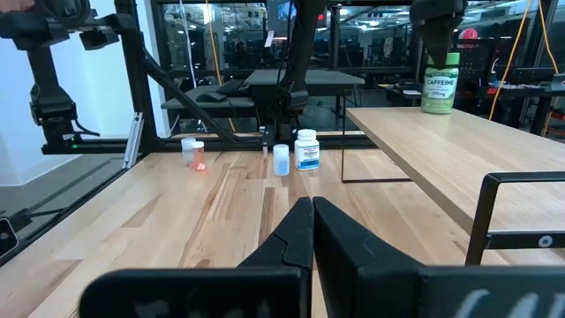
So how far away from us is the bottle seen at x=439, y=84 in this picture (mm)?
446 mm.
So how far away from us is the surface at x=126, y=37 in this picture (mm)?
640 mm.
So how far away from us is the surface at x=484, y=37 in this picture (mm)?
2023 mm.
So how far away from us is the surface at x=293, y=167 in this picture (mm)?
639 mm.
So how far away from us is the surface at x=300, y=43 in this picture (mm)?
643 mm.
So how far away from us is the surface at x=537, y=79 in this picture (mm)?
2434 mm.
